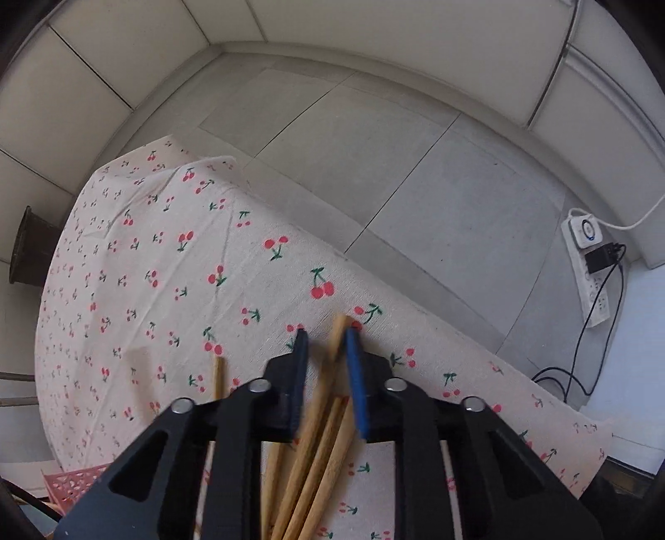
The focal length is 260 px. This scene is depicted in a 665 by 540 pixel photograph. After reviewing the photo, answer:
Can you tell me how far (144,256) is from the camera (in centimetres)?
16.8

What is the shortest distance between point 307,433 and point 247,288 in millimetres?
87

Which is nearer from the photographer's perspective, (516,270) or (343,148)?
(516,270)

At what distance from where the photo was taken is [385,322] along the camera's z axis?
0.407 ft

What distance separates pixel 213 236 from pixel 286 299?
6.9cm

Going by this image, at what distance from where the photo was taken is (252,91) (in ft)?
1.893

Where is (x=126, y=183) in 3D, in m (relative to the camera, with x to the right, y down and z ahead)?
(-0.205, -0.092, 0.188)

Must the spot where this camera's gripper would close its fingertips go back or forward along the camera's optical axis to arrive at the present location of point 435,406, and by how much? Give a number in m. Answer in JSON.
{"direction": "back", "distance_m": 0.055}

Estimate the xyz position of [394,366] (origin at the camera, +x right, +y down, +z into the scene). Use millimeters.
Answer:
(33, 45, 118)

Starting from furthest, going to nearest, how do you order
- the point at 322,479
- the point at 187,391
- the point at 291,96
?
the point at 291,96, the point at 187,391, the point at 322,479

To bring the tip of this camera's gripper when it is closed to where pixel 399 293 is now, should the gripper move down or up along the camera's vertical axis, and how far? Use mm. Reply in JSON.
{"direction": "up", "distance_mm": 26}

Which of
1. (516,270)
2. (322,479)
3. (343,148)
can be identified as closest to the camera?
(322,479)

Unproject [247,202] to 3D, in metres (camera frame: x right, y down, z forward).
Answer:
(-0.056, -0.050, 0.166)

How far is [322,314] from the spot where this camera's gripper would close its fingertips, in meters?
0.016

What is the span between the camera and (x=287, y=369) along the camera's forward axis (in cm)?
9.3

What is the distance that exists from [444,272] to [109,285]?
43.2 centimetres

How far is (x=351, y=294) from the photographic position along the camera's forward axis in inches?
5.16

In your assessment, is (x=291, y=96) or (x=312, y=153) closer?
(x=312, y=153)

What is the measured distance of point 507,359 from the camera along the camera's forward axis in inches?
12.68

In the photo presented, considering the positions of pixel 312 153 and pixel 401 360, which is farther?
pixel 312 153

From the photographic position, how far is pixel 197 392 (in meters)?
0.134

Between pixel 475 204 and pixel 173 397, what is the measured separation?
488 mm

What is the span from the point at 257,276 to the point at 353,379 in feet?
0.272

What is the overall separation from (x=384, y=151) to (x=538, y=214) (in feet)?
1.086

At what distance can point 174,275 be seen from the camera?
157 mm

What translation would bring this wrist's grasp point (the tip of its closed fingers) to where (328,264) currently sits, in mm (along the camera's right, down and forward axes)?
(-1, -42, 11)

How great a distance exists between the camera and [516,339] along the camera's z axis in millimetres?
326
